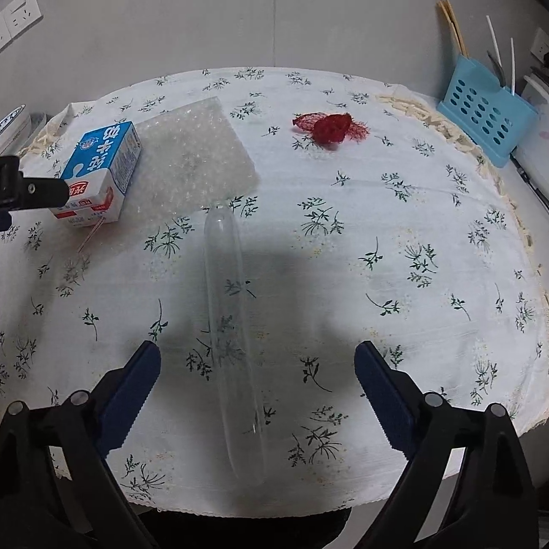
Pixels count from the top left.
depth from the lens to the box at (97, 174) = 18.3 cm
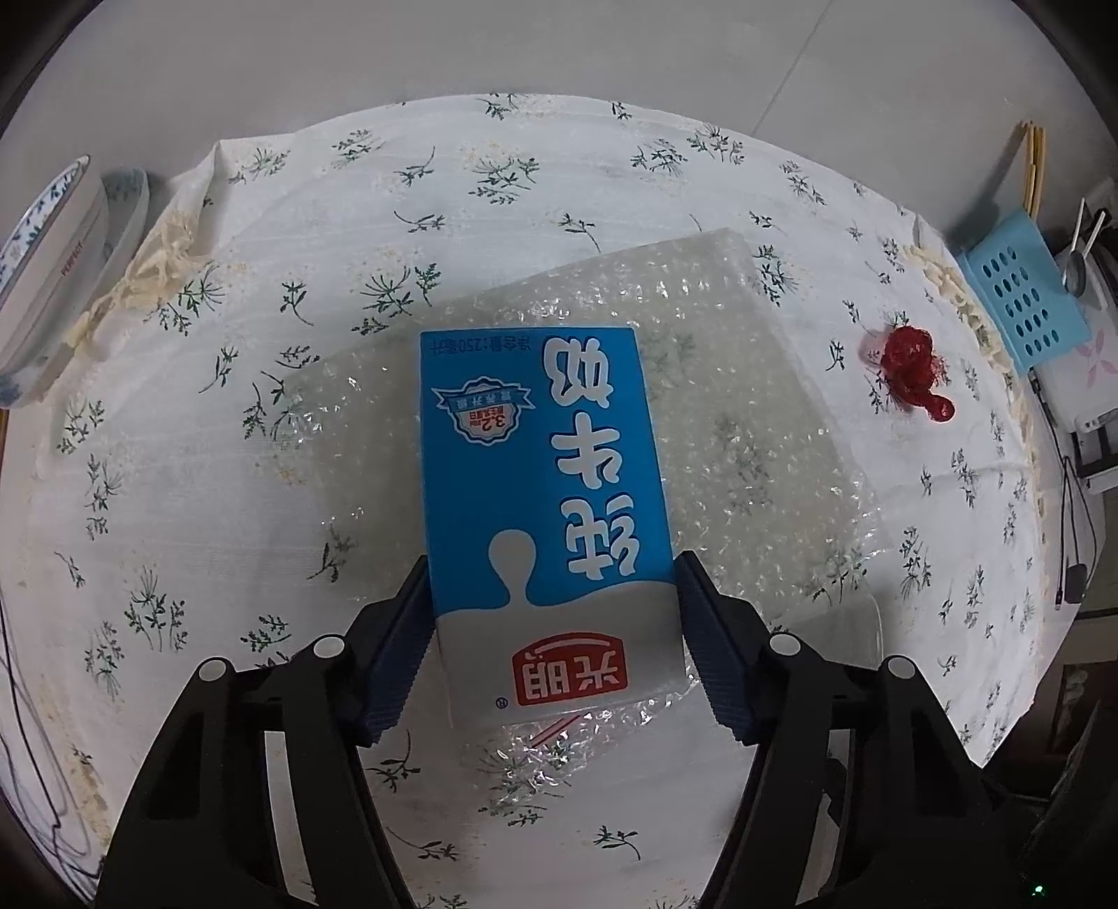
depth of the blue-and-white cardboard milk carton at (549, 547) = 10.7 cm
